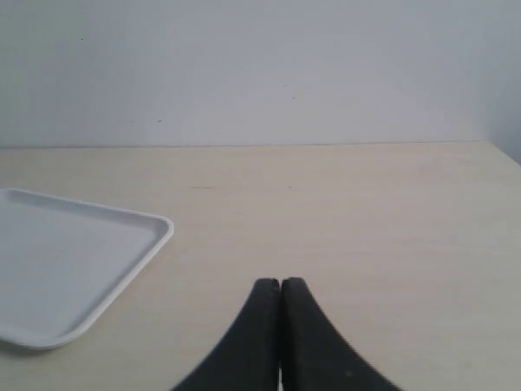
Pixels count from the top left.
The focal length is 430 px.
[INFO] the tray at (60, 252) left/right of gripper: left
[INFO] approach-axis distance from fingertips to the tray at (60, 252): 29.4 centimeters
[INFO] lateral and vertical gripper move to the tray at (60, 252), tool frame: left: 21.9 centimeters / down: 14.0 centimeters
